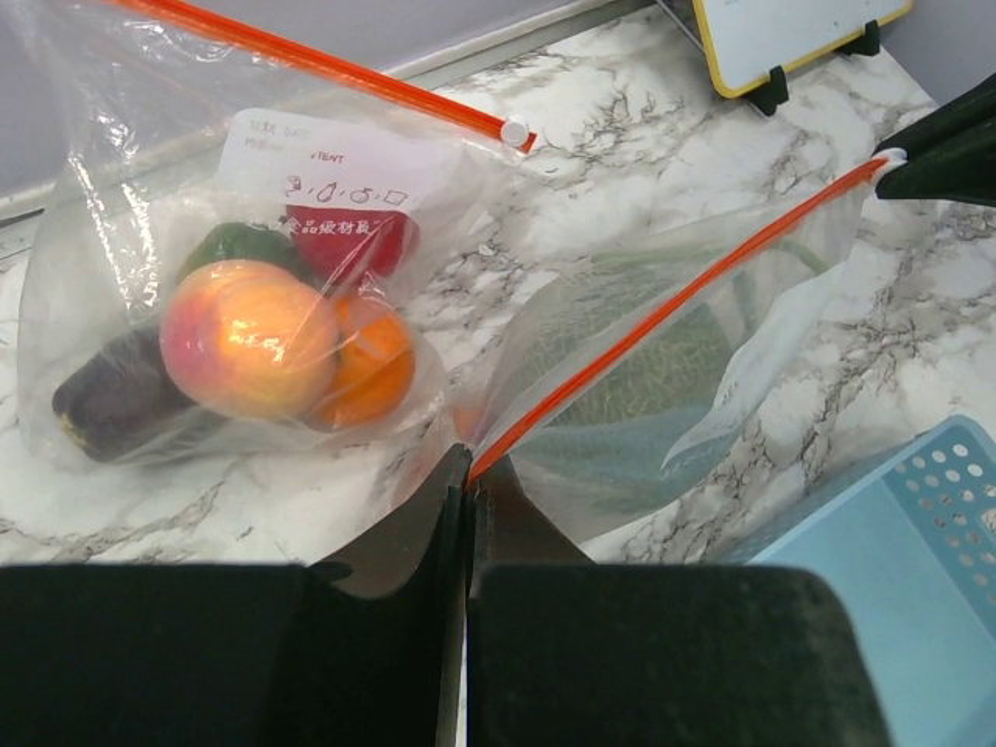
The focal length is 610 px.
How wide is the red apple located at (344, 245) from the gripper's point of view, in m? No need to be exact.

~0.04 meters.

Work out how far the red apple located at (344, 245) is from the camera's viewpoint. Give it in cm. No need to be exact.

~29 centimeters.

